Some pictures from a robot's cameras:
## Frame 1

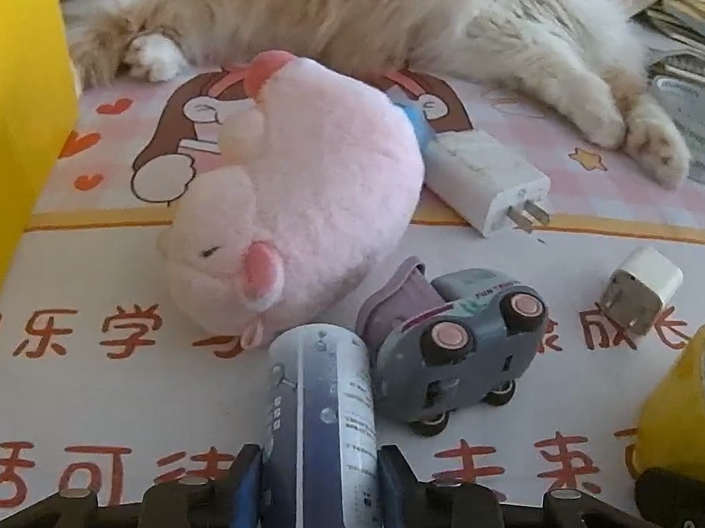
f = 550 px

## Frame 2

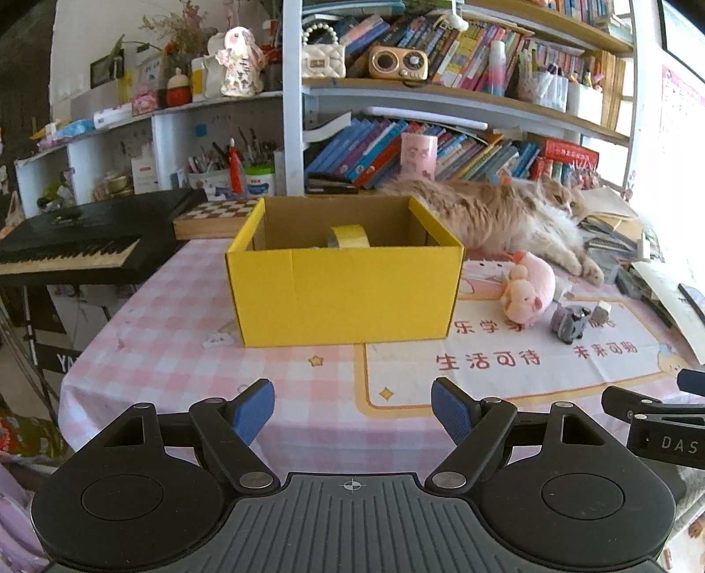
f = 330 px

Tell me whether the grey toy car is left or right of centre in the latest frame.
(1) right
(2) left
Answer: 1
